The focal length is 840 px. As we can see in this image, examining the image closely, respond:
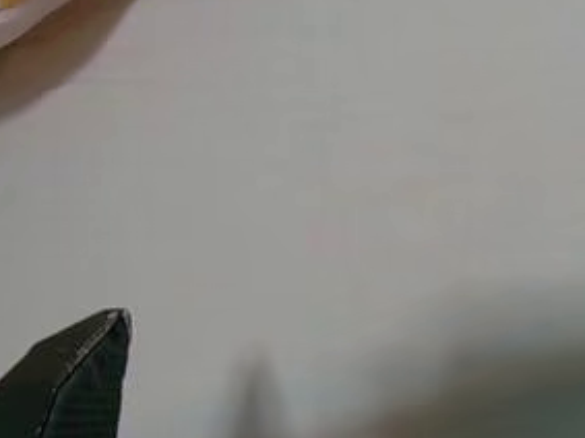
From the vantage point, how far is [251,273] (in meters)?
0.185

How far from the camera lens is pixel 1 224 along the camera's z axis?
0.706 ft

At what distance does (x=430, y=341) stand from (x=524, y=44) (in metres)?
0.065

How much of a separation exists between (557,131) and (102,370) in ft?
0.355

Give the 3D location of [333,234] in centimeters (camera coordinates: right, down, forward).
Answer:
(0.9, 0.3, 18.1)

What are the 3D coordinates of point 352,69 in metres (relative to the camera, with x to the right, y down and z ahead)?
(0.014, -0.034, 0.190)

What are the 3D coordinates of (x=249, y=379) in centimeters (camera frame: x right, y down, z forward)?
(-0.9, 3.5, 18.2)

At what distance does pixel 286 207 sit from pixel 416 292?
35 mm

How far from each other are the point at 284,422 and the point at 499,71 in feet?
0.288

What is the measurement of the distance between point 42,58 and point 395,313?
0.122 m

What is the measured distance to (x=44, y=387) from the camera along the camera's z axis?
86mm

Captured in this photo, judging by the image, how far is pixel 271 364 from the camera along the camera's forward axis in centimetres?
18.1

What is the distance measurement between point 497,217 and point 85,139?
0.346 ft

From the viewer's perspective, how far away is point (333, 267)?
0.179 m

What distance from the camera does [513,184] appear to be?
0.552ft

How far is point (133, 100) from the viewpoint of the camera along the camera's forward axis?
0.212 metres

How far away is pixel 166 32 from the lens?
215 millimetres

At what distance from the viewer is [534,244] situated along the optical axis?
16.4cm
